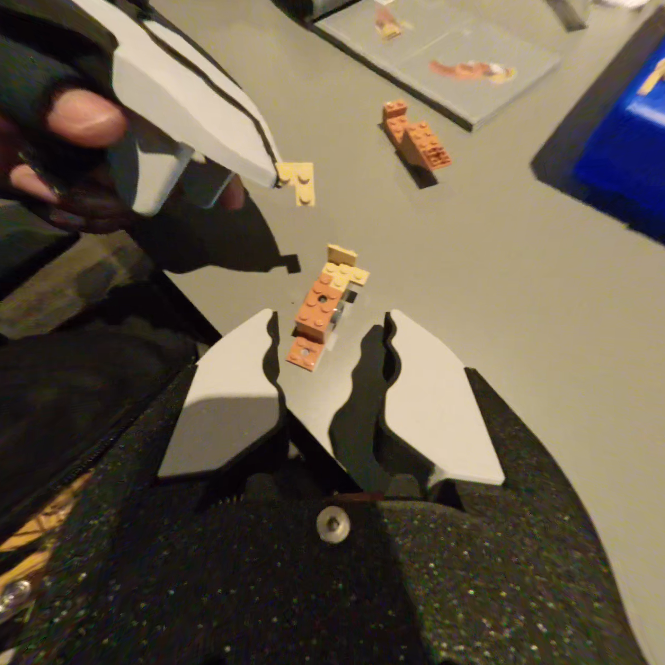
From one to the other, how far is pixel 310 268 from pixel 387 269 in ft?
0.158

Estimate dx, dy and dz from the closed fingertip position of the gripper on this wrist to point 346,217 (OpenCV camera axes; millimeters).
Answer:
(10, -68, 45)

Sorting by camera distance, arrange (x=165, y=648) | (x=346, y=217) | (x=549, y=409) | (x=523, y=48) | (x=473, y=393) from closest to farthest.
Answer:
(x=165, y=648) → (x=473, y=393) → (x=549, y=409) → (x=346, y=217) → (x=523, y=48)

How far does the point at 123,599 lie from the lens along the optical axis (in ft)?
0.134

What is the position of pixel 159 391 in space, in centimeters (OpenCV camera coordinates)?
(-12.0, 4.1, 19.3)

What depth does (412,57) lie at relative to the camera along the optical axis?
244mm

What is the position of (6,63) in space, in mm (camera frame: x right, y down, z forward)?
(-102, -84, 87)

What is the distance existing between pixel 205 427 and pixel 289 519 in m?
0.033

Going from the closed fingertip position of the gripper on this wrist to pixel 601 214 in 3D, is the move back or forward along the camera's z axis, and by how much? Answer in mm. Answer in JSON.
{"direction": "forward", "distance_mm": 47}

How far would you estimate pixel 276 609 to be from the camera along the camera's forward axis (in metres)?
0.040

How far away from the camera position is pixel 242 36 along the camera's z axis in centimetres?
26.0

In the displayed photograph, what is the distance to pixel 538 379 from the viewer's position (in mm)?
151

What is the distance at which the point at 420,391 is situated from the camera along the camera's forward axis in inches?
3.24

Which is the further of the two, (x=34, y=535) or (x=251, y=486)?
(x=34, y=535)

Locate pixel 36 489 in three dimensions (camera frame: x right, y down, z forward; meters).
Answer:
(-0.148, 0.078, 0.139)

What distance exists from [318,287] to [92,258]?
136.6cm

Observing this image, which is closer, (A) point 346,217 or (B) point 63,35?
(B) point 63,35

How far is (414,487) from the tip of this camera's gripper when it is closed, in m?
0.097

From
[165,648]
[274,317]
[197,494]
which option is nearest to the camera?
[165,648]

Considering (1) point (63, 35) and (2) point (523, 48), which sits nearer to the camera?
(1) point (63, 35)

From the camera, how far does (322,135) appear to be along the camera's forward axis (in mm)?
216

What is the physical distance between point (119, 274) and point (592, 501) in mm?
1366

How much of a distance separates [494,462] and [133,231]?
22.7cm

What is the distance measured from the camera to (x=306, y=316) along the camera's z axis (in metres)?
0.137

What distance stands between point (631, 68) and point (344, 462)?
1.349 ft

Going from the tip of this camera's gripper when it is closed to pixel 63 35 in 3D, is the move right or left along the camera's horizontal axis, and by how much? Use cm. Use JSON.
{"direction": "left", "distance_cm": 8.1}

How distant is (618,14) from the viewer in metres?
0.279
